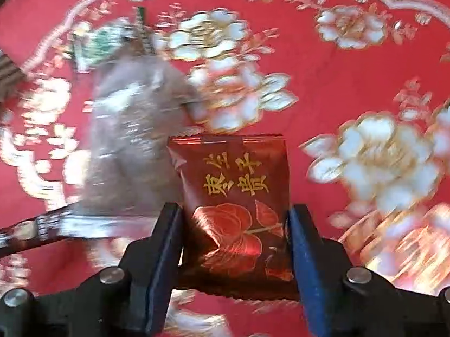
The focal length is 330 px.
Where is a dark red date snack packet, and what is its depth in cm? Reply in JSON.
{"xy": [233, 178], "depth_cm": 11.4}
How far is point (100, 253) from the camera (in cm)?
19.1
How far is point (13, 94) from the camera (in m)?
0.30
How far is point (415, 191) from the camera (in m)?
0.16
